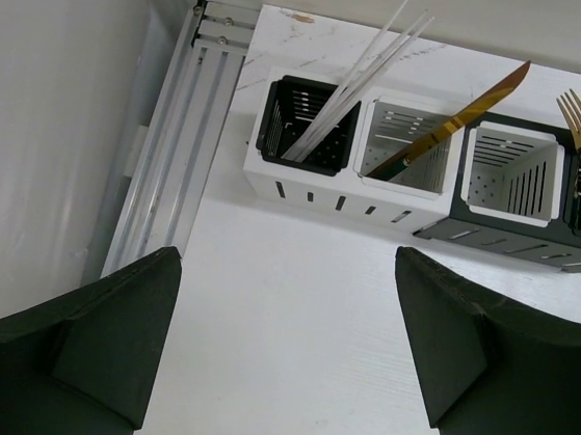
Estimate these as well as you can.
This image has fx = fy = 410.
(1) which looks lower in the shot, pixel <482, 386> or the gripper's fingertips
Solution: pixel <482, 386>
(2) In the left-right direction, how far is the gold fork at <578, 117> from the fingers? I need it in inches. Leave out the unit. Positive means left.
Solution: -9.7
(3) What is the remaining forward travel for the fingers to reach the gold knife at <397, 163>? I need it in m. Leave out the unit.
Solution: 0.211
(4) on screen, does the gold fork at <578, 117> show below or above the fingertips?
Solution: above
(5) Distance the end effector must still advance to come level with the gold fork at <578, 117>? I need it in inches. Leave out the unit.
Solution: 7.8
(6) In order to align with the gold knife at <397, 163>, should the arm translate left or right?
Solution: right
